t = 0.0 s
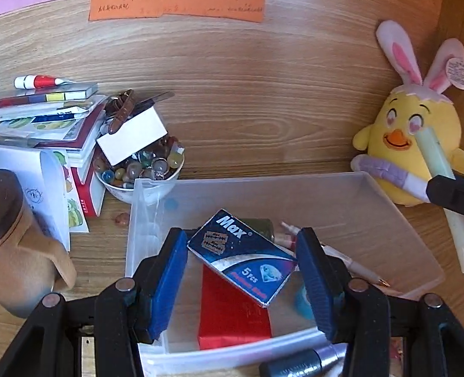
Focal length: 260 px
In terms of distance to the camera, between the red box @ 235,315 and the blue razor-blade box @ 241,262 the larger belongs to the red box.
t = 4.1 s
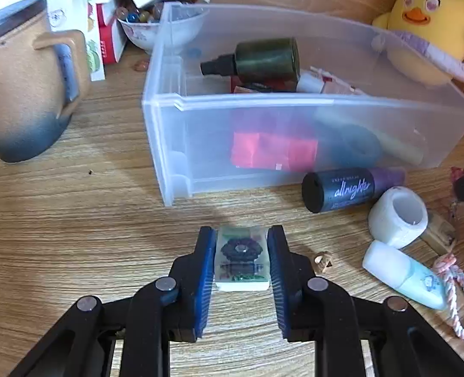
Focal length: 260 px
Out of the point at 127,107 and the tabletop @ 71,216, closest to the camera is the tabletop @ 71,216.
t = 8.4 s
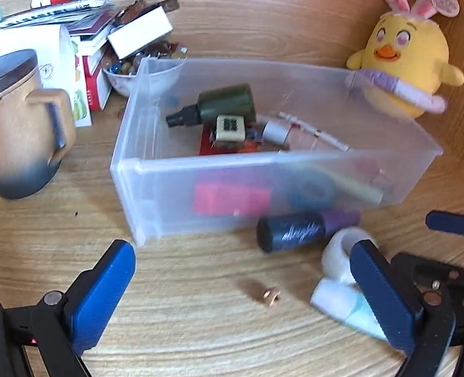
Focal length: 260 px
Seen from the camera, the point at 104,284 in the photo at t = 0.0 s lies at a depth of 23 centimetres.
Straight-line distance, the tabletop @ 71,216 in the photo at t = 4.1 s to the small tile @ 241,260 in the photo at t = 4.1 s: 11 centimetres.
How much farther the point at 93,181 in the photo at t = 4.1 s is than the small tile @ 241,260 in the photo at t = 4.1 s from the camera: 5 centimetres.
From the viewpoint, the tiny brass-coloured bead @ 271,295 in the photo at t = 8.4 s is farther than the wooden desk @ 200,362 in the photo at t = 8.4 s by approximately 3 centimetres.
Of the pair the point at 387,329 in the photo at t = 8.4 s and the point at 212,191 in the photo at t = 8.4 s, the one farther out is the point at 212,191 in the photo at t = 8.4 s.
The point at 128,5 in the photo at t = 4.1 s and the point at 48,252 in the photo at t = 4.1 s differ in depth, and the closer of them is the point at 48,252 in the photo at t = 4.1 s.
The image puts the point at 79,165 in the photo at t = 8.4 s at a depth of 23 centimetres.
